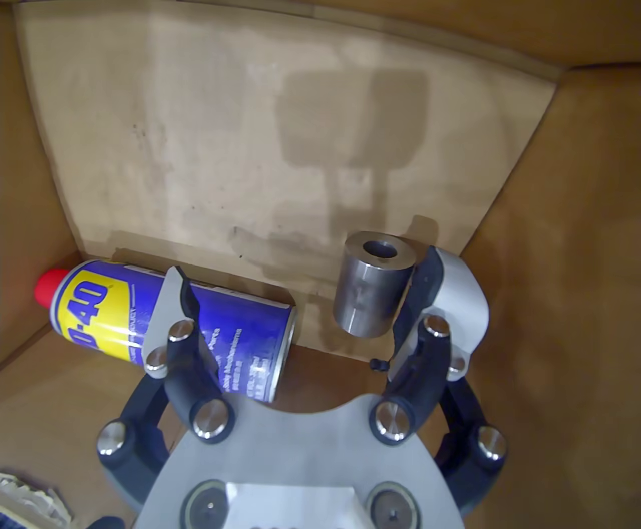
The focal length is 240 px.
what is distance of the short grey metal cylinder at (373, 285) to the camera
10.7 centimeters
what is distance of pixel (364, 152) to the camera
12.2 centimeters
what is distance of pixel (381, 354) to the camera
20.1 centimeters
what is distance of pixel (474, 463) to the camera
6.0 centimeters
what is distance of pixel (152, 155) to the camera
14.2 centimeters
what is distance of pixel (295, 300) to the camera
18.5 centimeters
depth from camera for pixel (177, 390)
6.8 centimeters
